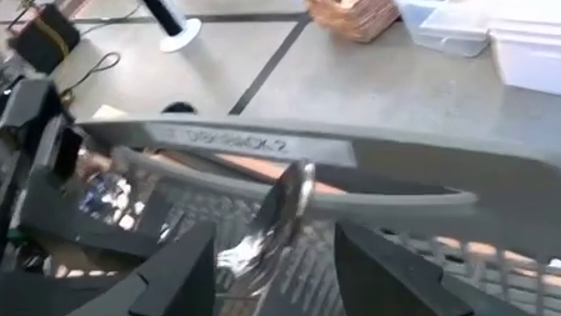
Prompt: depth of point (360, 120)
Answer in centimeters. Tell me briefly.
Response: 154 cm, roughly.

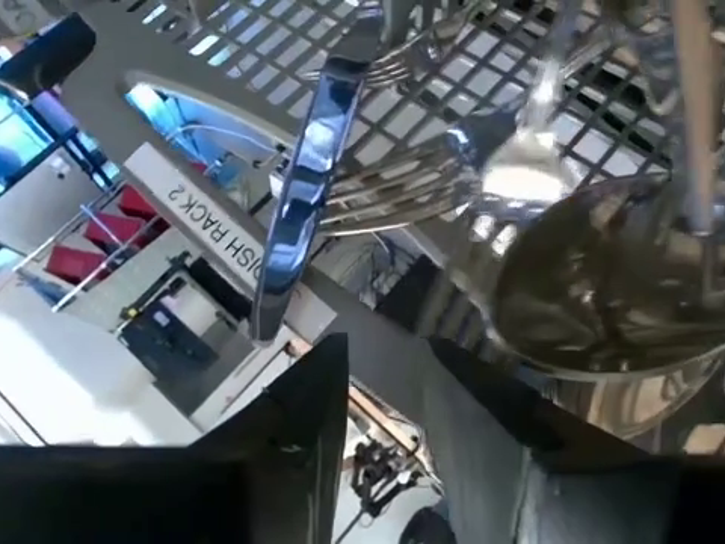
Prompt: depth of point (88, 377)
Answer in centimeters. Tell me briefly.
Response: 330 cm, roughly.

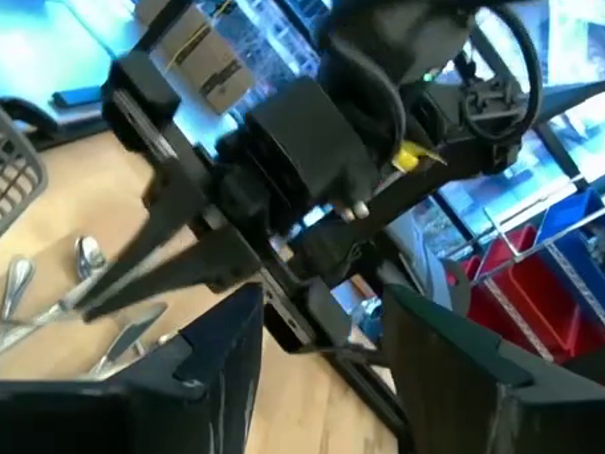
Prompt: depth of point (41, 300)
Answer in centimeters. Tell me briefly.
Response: 38 cm, roughly.

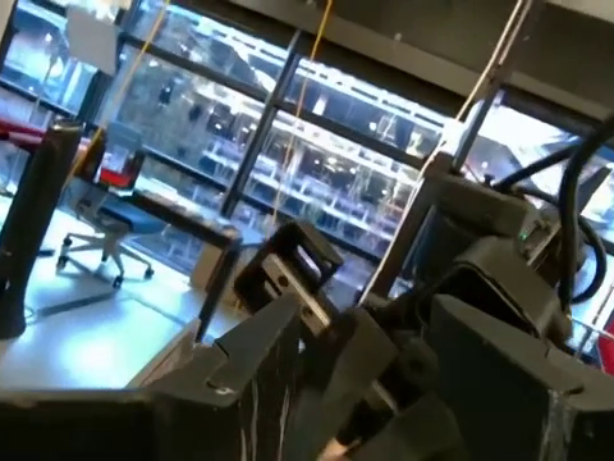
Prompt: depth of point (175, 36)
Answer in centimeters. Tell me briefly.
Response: 349 cm, roughly.

